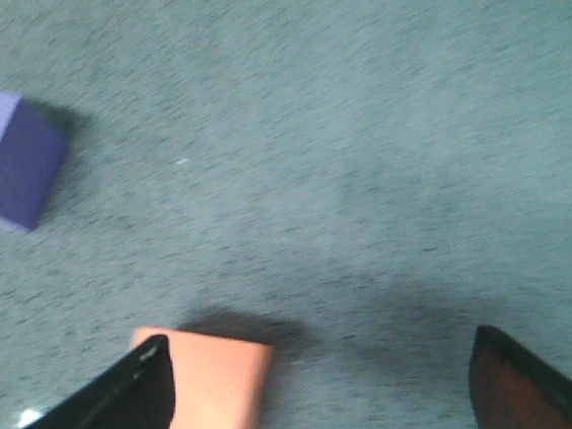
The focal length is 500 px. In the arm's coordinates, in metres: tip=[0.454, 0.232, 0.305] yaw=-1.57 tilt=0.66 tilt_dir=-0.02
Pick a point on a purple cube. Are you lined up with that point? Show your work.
Purple cube: pixel (32, 147)
Spot straight below the gripper: (328, 381)
Offset right in the image ≈ -0.160 m
Offset up in the image ≈ 0.127 m
Image right, in the arm's axes = (cos(yaw), sin(yaw)) = (cos(-1.57), sin(-1.57)) = (0.001, -1.000)
Image up, in the arm's axes = (-sin(yaw), cos(yaw)) = (1.000, 0.001)
Move = offset right × image right + offset up × image up = -0.160 × (0.001, -1.000) + 0.127 × (1.000, 0.001) = (0.127, 0.160) m
Target = tip + move = (0.454, 0.232) + (0.127, 0.160) = (0.581, 0.392) m
Distance to move = √(0.127² + 0.160²) = 0.204 m
Lined up (within 0.02 m)? 0.204 ≥ 0.02, so no
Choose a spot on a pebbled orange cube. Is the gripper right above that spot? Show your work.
Pebbled orange cube: pixel (219, 372)
Spot straight below the gripper: (328, 381)
Offset right in the image ≈ -0.050 m
Offset up in the image ≈ 0.004 m
Image right, in the arm's axes = (cos(yaw), sin(yaw)) = (cos(-1.57), sin(-1.57)) = (0.001, -1.000)
Image up, in the arm's axes = (-sin(yaw), cos(yaw)) = (1.000, 0.001)
Move = offset right × image right + offset up × image up = -0.050 × (0.001, -1.000) + 0.004 × (1.000, 0.001) = (0.004, 0.050) m
Target = tip + move = (0.454, 0.232) + (0.004, 0.050) = (0.458, 0.282) m
Distance to move = √(0.004² + 0.050²) = 0.050 m
Lined up (within 0.02 m)? 0.050 ≥ 0.02, so no
